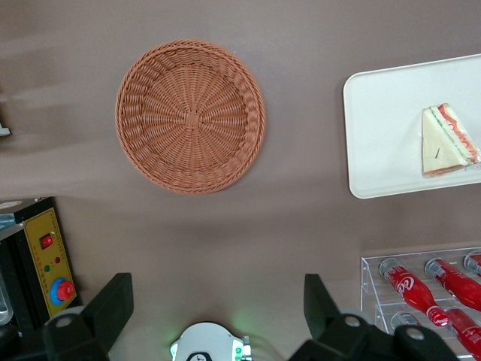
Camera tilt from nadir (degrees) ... 13°
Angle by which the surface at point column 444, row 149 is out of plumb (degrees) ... 7°
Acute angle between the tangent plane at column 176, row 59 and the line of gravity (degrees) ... 33°
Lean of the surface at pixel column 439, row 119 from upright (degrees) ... 39°
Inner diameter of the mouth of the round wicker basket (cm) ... 27.6 cm
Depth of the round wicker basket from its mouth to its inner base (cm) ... 4.3 cm
